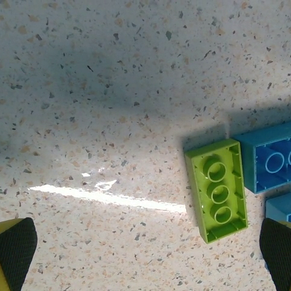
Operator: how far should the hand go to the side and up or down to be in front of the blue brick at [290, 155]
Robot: Needs 89 millimeters right and 1 millimeter up to point at the blue brick at [290, 155].
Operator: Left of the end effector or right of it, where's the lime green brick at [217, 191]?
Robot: Right, judging by the image.
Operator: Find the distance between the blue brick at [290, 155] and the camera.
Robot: About 146 millimeters.
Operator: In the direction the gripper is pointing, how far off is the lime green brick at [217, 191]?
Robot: Approximately 55 millimeters.
